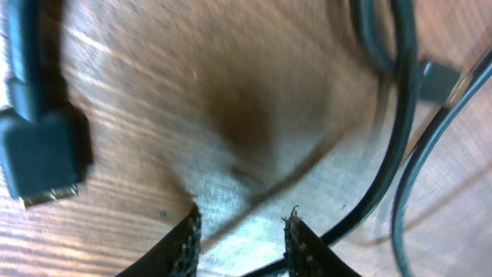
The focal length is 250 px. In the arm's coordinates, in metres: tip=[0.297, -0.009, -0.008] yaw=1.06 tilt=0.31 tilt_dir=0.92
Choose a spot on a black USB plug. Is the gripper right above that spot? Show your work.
Black USB plug: pixel (44, 158)
Going straight down, the gripper lands at: (238, 212)
Gap right in the picture ≈ -0.053 m
Gap up in the picture ≈ 0.041 m
Picture right, in the arm's axes = (cos(yaw), sin(yaw)) = (cos(1.06), sin(1.06)) = (0.489, 0.872)
Picture up, in the arm's axes = (-sin(yaw), cos(yaw)) = (-0.872, 0.489)
Move = gap right * picture right + gap up * picture up = -0.053 * (0.489, 0.872) + 0.041 * (-0.872, 0.489) = (-0.062, -0.026) m
New position = tip + move = (0.297, -0.009) + (-0.062, -0.026) = (0.235, -0.035) m
Distance to move = sqrt((-0.062)^2 + (-0.026)^2) = 0.067 m
Lined up (within 0.02 m)? 0.067 >= 0.02, so no
